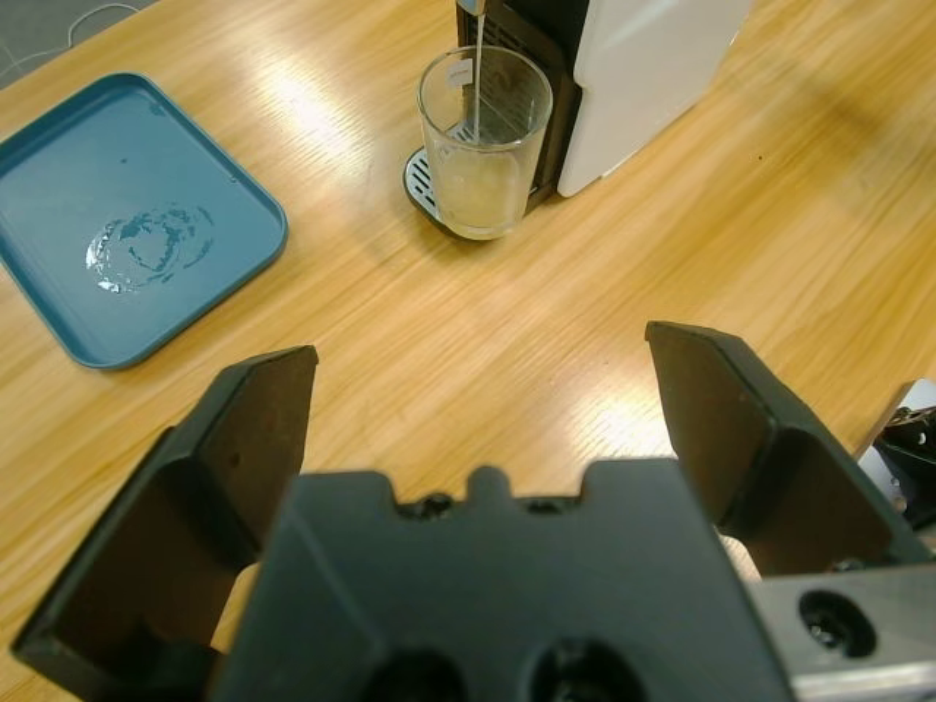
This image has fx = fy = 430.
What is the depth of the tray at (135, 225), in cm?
30.7
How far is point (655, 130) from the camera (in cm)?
35.4
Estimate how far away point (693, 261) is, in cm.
33.2
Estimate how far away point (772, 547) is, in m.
0.079
